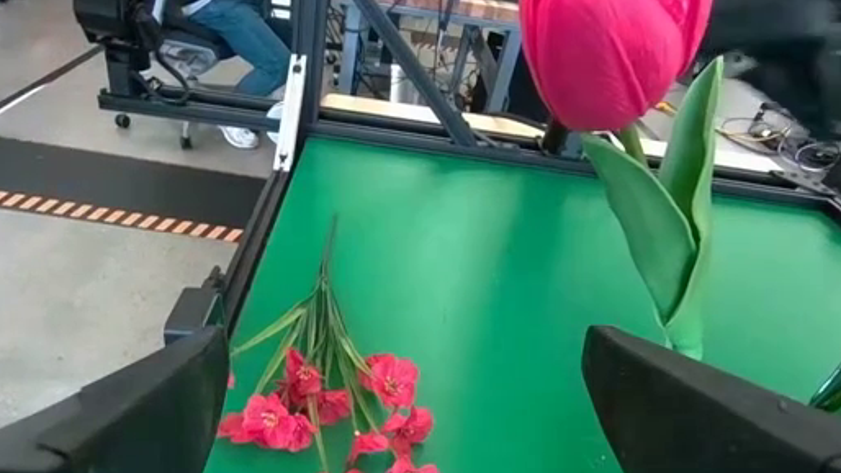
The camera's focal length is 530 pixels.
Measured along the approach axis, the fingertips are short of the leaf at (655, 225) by 5.5 cm.
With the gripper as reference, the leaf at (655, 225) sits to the right.
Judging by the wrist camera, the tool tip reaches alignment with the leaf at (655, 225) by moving up.
